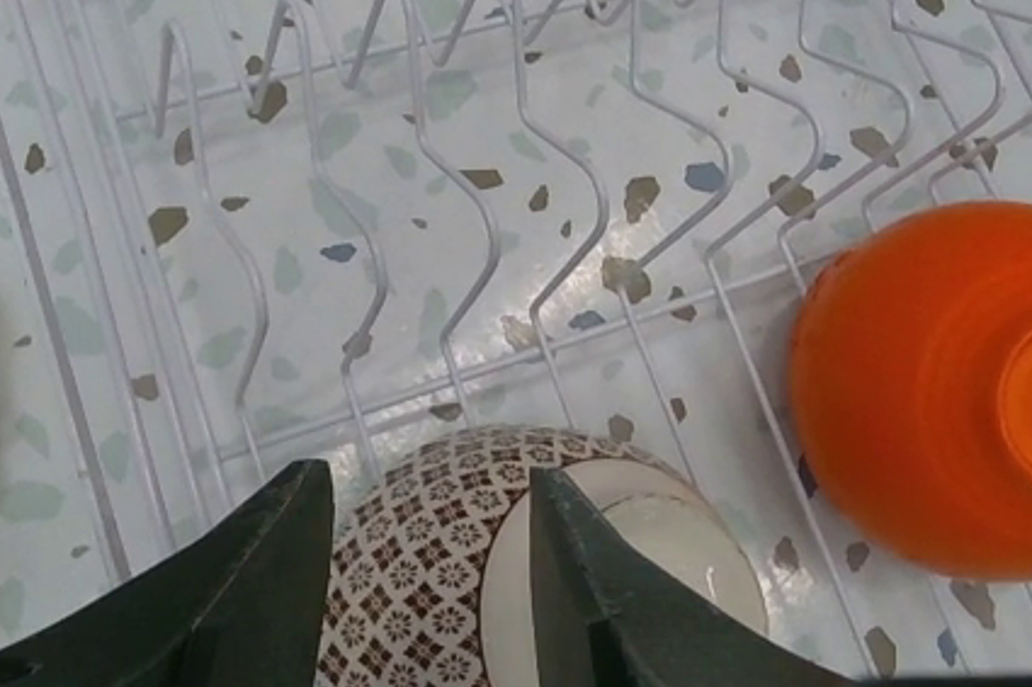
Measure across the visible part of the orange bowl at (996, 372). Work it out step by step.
True span: about 10.4 cm
Opposite edges: (998, 202), (998, 578)
Span in the image = 578 - 202 = 376 px
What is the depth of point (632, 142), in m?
0.335
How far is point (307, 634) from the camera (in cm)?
12.4
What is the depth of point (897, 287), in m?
0.257
